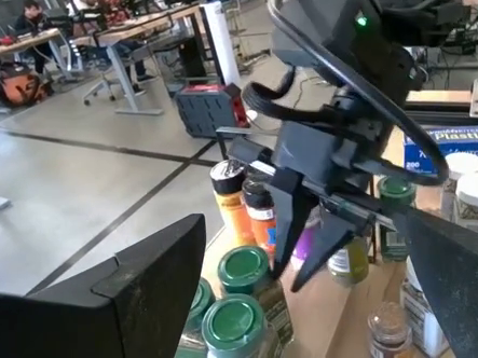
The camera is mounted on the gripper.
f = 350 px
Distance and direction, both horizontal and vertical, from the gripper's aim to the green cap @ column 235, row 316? Left: 3.4 cm and down: 12.8 cm.
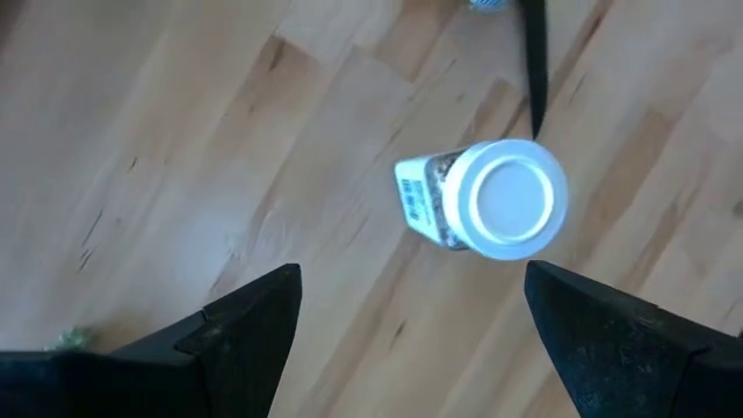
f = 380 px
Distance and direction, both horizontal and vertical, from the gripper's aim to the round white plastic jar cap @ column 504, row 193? Right: 3.7 cm and up: 1.5 cm.
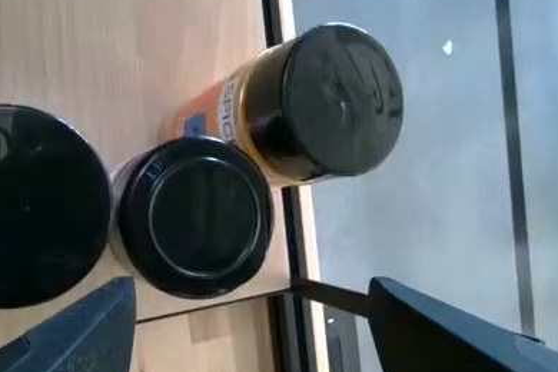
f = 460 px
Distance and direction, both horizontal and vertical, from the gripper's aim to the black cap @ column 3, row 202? Left: 5.4 cm and up: 2.4 cm.
